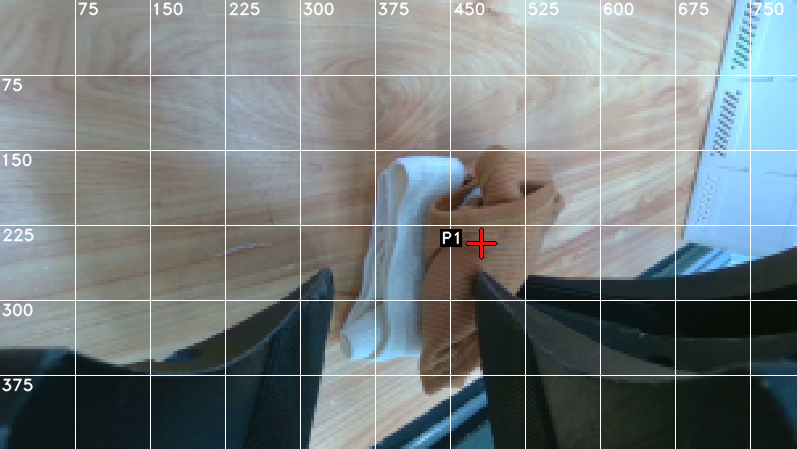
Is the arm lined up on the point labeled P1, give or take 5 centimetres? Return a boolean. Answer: true
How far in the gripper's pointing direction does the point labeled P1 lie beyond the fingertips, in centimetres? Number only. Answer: 0.5
